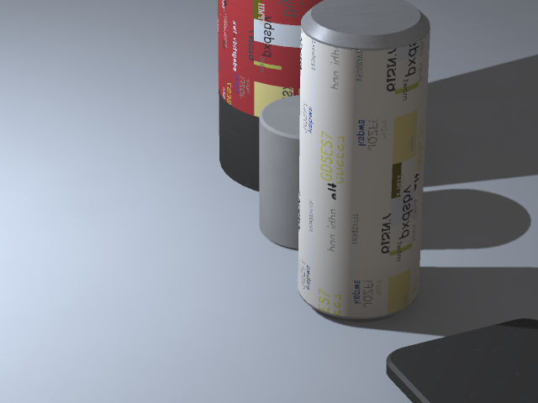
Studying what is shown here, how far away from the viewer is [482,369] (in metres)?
0.801

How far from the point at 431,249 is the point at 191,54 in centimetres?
25.4

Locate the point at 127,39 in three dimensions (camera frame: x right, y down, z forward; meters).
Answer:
(-0.081, -0.092, 1.124)

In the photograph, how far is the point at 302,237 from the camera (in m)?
0.846

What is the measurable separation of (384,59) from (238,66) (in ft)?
0.525

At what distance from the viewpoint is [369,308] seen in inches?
33.15

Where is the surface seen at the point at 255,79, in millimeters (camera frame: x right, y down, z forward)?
(-7, -58, 931)

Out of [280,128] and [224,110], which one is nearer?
[280,128]

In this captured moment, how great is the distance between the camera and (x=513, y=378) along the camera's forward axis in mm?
796

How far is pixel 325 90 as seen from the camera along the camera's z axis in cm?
80.0

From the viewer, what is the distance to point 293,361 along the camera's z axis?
0.822 meters

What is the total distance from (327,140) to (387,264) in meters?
0.063

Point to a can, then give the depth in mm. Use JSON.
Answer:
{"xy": [361, 156], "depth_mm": 808}

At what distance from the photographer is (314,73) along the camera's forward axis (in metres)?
0.802

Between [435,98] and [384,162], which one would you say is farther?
[435,98]

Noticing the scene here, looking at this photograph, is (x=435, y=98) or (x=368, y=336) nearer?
(x=368, y=336)

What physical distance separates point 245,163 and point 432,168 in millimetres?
96

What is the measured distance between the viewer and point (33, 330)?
2.766ft
